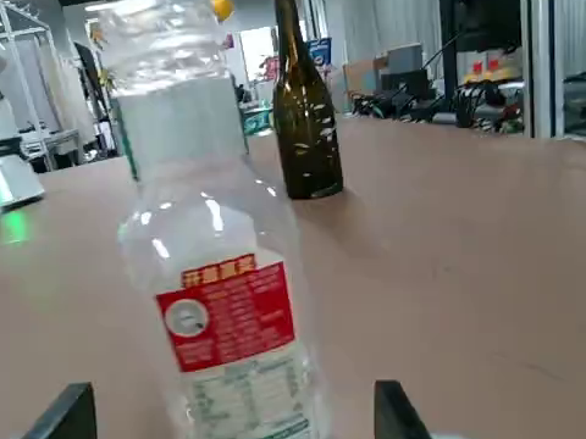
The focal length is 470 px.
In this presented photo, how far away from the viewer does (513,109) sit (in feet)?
3.387

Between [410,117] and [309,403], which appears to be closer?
[309,403]

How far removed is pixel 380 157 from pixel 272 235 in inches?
29.49

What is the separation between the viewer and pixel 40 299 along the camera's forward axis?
18.21 inches

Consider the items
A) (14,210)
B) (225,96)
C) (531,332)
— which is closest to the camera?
(225,96)

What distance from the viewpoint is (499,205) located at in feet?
1.671

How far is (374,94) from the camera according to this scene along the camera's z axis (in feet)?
5.235

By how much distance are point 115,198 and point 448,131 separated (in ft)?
2.295

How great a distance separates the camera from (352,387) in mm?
264

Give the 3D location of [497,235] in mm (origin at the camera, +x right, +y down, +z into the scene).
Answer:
(184, 15, 436)

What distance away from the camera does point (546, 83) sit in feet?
2.361

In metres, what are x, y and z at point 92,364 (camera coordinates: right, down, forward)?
(-0.144, 0.104, 0.329)

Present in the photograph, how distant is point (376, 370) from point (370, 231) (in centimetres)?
24.0

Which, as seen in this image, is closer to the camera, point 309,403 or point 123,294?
point 309,403

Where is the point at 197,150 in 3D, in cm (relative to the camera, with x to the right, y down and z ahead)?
(-2.5, -1.8, 12.4)

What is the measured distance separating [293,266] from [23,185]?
1.072m

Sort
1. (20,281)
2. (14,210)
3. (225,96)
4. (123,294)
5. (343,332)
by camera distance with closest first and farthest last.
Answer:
(225,96), (343,332), (123,294), (20,281), (14,210)

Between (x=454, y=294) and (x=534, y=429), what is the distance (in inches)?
5.32

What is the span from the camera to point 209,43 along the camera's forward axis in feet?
0.431

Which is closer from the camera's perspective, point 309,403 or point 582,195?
point 309,403

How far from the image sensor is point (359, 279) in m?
0.395

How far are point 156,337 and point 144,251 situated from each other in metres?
0.026

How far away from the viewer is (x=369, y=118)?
1469 mm
